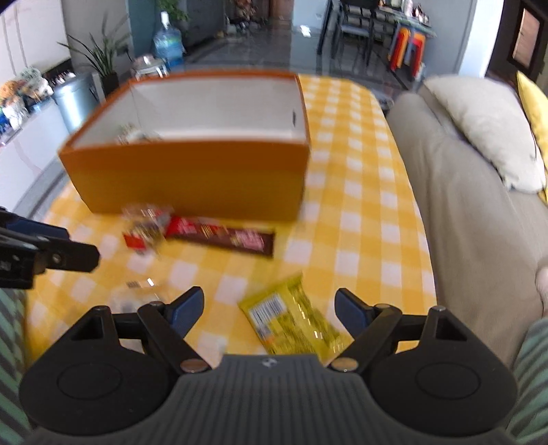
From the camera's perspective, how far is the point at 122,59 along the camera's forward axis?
160.6 cm

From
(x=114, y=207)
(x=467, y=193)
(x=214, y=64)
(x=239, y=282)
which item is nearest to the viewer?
(x=239, y=282)

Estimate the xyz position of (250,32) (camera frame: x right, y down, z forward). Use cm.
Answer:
(-32.8, -317.9, 318.2)

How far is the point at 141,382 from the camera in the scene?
46mm

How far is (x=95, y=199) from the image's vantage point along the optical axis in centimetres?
27.9

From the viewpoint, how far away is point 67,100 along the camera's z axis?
0.89 metres

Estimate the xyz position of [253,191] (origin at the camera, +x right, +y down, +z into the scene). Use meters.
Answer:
(-0.018, -0.041, 0.265)

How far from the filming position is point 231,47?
96.14 inches

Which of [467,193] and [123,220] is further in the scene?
[467,193]

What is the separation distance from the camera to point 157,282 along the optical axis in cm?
25.1

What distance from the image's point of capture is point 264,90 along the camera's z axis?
14.48 inches

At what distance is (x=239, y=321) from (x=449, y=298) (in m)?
0.36

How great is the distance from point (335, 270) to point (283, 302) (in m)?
0.07

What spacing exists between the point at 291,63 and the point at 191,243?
7.787 ft

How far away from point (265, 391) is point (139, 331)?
0.06 metres

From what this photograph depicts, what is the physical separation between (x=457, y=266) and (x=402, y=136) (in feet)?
1.57

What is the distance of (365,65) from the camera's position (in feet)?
7.32

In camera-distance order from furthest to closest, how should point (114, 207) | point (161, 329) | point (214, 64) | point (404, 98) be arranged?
point (214, 64) → point (404, 98) → point (114, 207) → point (161, 329)

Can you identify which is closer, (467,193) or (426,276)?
(426,276)

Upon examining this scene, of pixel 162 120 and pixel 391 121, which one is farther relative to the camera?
pixel 391 121

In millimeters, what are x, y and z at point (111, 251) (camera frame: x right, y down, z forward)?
(-194, 24, 270)

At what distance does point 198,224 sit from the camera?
0.28 metres

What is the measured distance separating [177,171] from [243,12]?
204.58 inches
